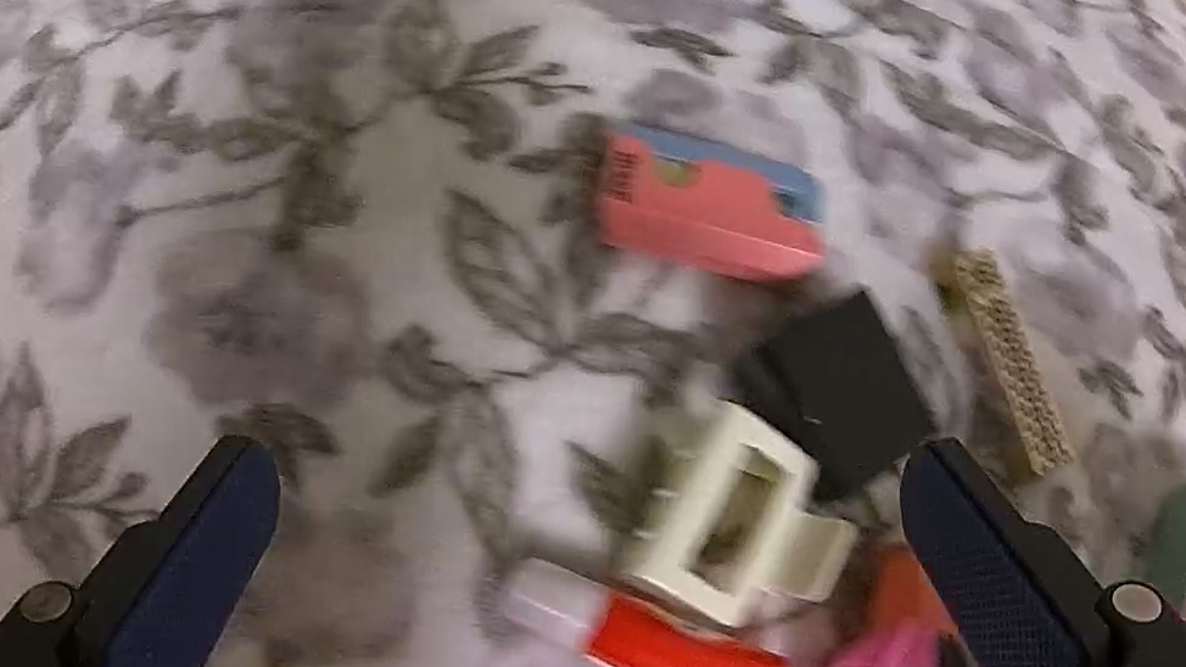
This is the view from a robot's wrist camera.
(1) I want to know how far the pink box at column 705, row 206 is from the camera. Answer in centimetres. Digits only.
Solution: 22.5
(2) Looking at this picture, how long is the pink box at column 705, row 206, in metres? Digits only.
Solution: 0.073
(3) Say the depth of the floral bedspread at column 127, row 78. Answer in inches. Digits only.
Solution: 9.6
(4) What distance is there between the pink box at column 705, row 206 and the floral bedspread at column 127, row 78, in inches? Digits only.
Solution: 8.6
